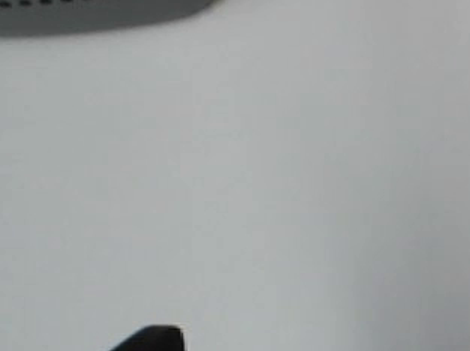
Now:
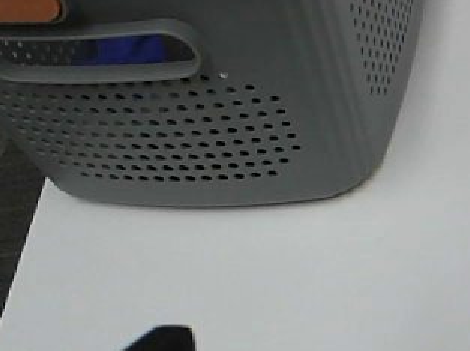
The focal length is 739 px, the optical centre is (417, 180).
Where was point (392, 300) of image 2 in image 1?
[273, 134]
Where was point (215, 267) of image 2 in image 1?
[59, 108]
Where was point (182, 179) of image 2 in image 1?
out of view
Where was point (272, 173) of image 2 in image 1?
out of view
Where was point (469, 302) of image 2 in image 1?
[357, 130]
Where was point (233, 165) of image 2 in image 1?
out of view
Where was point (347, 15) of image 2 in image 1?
out of view
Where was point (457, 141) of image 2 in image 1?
out of view
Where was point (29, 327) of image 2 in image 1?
out of view
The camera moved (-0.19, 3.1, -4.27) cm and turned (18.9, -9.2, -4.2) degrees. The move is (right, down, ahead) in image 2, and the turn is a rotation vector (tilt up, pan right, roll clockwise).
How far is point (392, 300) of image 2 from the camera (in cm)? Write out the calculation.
Match in image 1: (273, 134)
Lens distortion: small
With the camera's turn undone = (273, 134) rotated by (-18.9, 9.2, 4.2) degrees = (386, 375)
Parallax in y = 375 - 300 = 75 px
Pixels from centre = 375 - 180 = 195 px
Depth = (focal length * move down - pixels from centre * move ahead) / parallax = (739 * 3.1 - 195 * (-4.27)) / 75 = (2290.9 - (-832.65)) / 75 = 3123.55 / 75 = 41.6 cm
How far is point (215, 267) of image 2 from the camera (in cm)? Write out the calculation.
Match in image 1: (59, 108)
Lens distortion: small
With the camera's turn undone = (59, 108) rotated by (-18.9, 9.2, 4.2) degrees = (189, 331)
Parallax in y = 331 - 267 = 64 px
Pixels from centre = 331 - 180 = 151 px
Depth = (focal length * move down - pixels from centre * move ahead) / parallax = (739 * 3.1 - 151 * (-4.27)) / 64 = (2290.9 - (-644.77)) / 64 = 2935.67 / 64 = 45.9 cm
